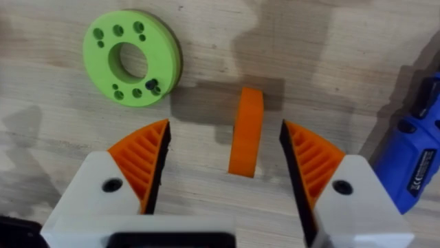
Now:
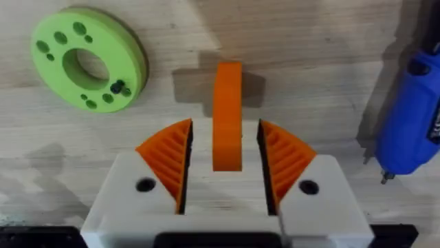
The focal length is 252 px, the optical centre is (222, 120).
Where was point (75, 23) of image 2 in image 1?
[136, 22]
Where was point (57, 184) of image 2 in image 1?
[43, 170]
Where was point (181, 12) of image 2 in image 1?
[225, 37]
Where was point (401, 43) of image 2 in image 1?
[394, 106]
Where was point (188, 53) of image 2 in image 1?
[219, 72]
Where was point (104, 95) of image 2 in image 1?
[134, 89]
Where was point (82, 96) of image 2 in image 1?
[113, 85]
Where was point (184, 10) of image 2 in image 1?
[228, 36]
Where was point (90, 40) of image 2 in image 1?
[143, 39]
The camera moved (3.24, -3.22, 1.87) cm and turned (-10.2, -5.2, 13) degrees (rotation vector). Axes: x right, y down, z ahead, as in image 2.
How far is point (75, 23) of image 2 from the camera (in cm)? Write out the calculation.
In image 1: (136, 22)
Lens distortion: small
With the camera's turn undone = (136, 22) rotated by (10.2, 5.2, -13) degrees = (129, -8)
Disparity in x = 129 - 75 = 54 px
Pixels from centre = 129 - 222 = -93 px
Depth = (focal length · move right - pixels from centre · move ahead) / disparity = (252 · 3.24 - (-93) · 1.87) / 54 = (816.48 - (-173.91)) / 54 = 990.39 / 54 = 18.3 cm
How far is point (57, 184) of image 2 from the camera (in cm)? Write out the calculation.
In image 1: (43, 170)
Lens distortion: small
With the camera's turn undone = (43, 170) rotated by (10.2, 5.2, -13) degrees = (89, 156)
Disparity in x = 89 - 57 = 32 px
Pixels from centre = 89 - 222 = -133 px
Depth = (focal length · move right - pixels from centre · move ahead) / disparity = (252 · 3.24 - (-133) · 1.87) / 32 = (816.48 - (-248.71)) / 32 = 1065.19 / 32 = 33.3 cm
